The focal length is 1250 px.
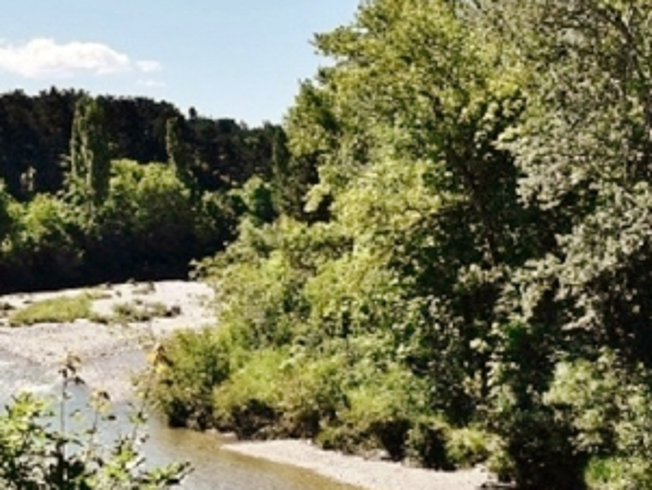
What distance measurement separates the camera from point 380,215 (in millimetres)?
34158

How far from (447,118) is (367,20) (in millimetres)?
5578

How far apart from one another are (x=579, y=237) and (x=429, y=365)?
7.49m

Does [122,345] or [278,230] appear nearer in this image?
[278,230]

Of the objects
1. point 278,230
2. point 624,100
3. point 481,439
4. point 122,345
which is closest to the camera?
point 624,100

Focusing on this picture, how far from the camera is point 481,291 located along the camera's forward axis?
33513 millimetres

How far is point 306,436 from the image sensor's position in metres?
36.9

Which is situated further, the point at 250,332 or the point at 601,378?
the point at 250,332

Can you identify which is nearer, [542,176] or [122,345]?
[542,176]

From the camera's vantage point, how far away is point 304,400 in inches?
1455

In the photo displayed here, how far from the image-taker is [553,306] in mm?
31055

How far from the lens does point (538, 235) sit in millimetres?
32387

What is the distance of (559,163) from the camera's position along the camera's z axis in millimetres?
27578

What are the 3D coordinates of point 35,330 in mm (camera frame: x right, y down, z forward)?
(-15634, 4624, 66430)

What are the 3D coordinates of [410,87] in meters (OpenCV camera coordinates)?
(2.16, -4.09, 33.30)

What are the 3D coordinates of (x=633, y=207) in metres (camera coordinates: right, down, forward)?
(6.30, -0.78, 26.98)

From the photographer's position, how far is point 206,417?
39.4m

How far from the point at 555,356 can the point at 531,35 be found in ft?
24.9

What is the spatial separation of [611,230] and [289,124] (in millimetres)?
23664

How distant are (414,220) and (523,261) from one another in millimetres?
2947

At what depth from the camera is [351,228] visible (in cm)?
3491

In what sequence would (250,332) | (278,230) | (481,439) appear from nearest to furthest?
1. (481,439)
2. (250,332)
3. (278,230)

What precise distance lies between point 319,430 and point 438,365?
15.1 ft
